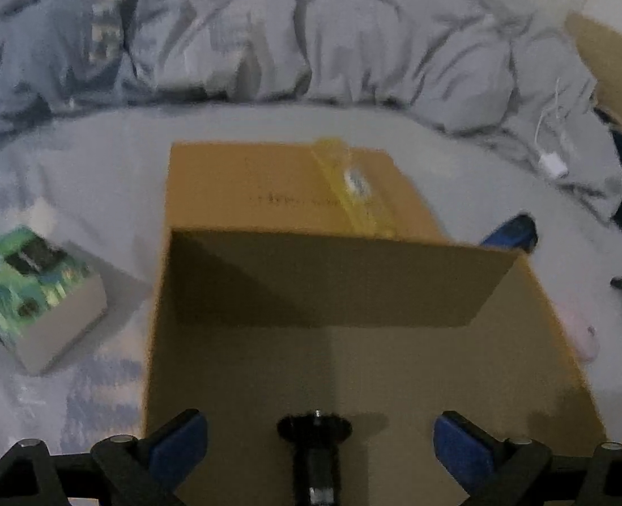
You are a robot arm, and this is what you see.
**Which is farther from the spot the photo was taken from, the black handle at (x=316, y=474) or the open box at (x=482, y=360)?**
open box

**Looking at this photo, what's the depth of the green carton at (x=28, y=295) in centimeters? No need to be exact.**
28

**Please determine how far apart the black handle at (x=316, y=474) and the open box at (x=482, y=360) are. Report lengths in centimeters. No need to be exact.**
21

